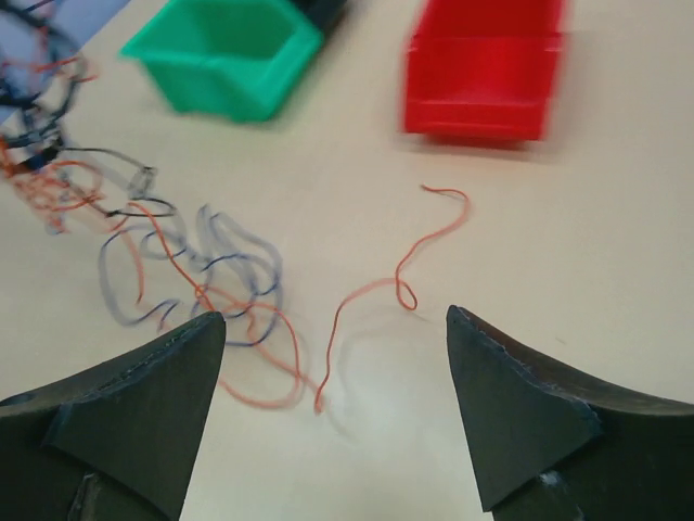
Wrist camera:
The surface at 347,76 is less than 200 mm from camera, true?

no

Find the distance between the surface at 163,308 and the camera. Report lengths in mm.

The depth is 371 mm.

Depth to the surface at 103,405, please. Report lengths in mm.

76 mm.

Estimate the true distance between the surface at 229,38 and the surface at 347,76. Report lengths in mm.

Around 166 mm, point to point.

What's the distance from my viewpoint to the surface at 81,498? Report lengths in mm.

Approximately 71 mm.

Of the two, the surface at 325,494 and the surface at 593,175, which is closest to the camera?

Pretty sure it's the surface at 325,494.

